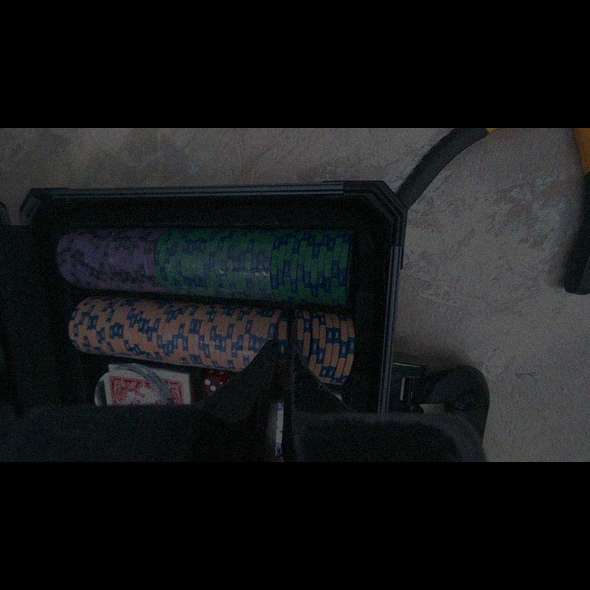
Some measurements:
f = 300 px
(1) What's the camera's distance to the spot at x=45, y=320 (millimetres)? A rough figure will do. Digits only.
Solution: 187
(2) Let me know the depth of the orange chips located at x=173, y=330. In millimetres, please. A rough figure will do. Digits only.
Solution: 172
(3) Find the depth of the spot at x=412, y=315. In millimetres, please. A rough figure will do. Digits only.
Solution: 182
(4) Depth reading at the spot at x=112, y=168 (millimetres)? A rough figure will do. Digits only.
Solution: 213
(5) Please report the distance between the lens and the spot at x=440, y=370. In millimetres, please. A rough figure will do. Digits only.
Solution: 155
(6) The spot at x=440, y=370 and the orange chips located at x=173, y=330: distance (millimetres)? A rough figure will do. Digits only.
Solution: 147
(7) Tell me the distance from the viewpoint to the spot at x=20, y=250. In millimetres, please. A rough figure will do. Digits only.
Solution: 177
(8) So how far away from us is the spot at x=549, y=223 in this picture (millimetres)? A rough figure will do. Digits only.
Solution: 156
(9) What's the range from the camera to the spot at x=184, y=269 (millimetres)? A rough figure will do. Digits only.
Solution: 161
